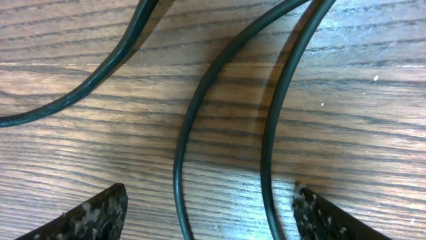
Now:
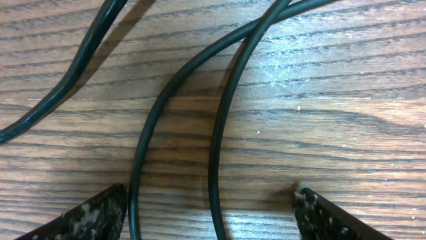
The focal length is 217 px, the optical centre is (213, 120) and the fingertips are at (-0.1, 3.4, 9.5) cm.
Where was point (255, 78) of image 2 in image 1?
[325, 42]
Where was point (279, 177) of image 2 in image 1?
[340, 154]
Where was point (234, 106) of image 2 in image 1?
[297, 74]
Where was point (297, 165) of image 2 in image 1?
[364, 143]
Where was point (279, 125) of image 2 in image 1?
[348, 97]
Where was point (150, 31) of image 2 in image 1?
out of view
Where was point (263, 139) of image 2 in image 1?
[327, 112]
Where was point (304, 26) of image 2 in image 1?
out of view
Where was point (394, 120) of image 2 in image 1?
out of view
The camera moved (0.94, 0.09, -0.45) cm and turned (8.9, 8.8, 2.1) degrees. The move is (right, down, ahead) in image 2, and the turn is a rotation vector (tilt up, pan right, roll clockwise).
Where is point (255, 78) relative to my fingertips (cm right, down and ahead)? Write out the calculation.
In image 1: (325, 42)
Lens distortion: small
Corrected for the turn = (325, 42) rotated by (-8.9, -8.8, -2.1) degrees = (280, 79)
Shift in x = 280 - 255 = 25 px
Pixels from centre = 280 - 213 = 67 px
Depth = (focal length * move right - pixels from centre * move ahead) / shift = (217 * 0.94 - 67 * (-0.45)) / 25 = (203.98 - (-30.15)) / 25 = 234.13 / 25 = 9.4 cm
Right of the camera = (x - centre x) * depth / focal length = (255 - 213) * 9.4 / 217 = 1.8 cm
Down from the camera = (y - centre y) * depth / focal length = (78 - 120) * 9.4 / 217 = -1.8 cm
From the fingertips = (right, down, depth) - fingertips = (1.8, -1.8, 9.4) - (-0.1, 3.4, 9.5) = (1.9, -5.2, -0.1) cm
Between the fingers? no
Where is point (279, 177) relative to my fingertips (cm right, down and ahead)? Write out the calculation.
In image 1: (340, 154)
Lens distortion: small
Corrected for the turn = (340, 154) rotated by (-8.9, -8.8, -2.1) degrees = (304, 182)
Shift in x = 304 - 279 = 25 px
Pixels from centre = 304 - 213 = 91 px
Depth = (focal length * move right - pixels from centre * move ahead) / shift = (217 * 0.94 - 91 * (-0.45)) / 25 = (203.98 - (-40.95)) / 25 = 244.93 / 25 = 9.8 cm
Right of the camera = (x - centre x) * depth / focal length = (279 - 213) * 9.8 / 217 = 3.0 cm
Down from the camera = (y - centre y) * depth / focal length = (177 - 120) * 9.8 / 217 = 2.6 cm
From the fingertips = (right, down, depth) - fingertips = (3.0, 2.6, 9.8) - (-0.1, 3.4, 9.5) = (3.1, -0.8, 0.3) cm
Between the fingers? maybe
